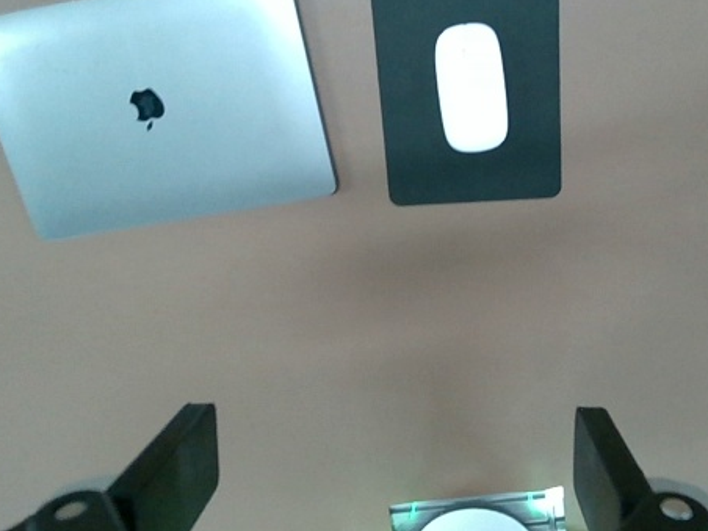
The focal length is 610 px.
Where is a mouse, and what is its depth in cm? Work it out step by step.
Pixel: (467, 47)
Opposite edges: (464, 24), (479, 152)
Apparent size = √((479 - 464)² + (152 - 24)²) = 129 px
True size ≈ 11.6 cm
Distance = focal length × true size / apparent size = 610 × 11.6 / 129 = 54.9 cm
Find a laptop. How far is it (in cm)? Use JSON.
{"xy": [160, 102], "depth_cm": 55.1}
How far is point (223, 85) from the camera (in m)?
0.545
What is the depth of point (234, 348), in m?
0.637
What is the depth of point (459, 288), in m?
0.610
